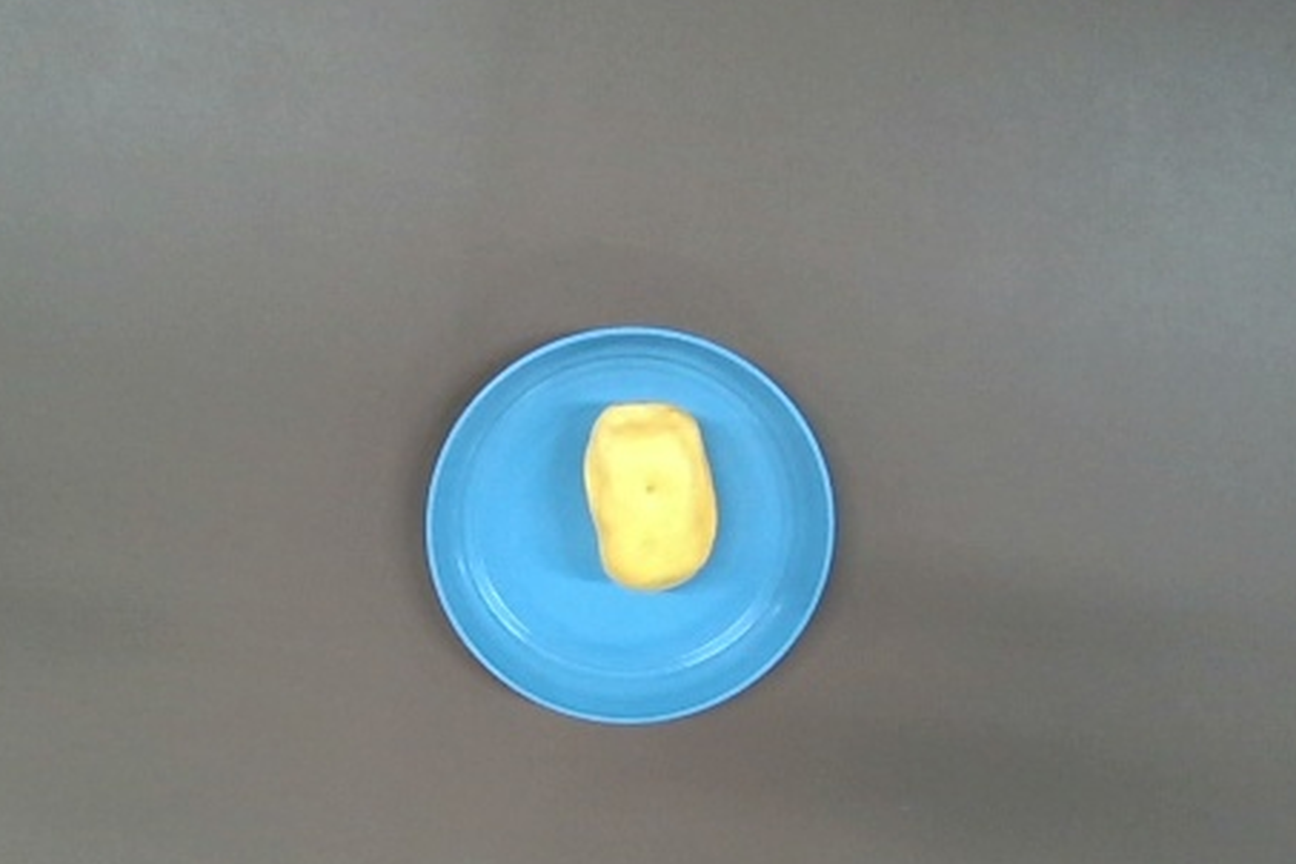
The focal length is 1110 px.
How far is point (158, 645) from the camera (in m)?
0.586
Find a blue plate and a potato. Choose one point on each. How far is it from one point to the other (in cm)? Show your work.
Blue plate: pixel (590, 648), depth ≈ 57.1 cm
Potato: pixel (653, 504), depth ≈ 50.3 cm
Difference across the image ≈ 7.5 cm
Depth difference = 57.1 - 50.3 = 6.8 cm
Straight-line distance = √(difference across the image² + depth difference²) = √(7.5² + 6.8²) = 10.1 cm
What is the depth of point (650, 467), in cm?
50.0
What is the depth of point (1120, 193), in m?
0.512
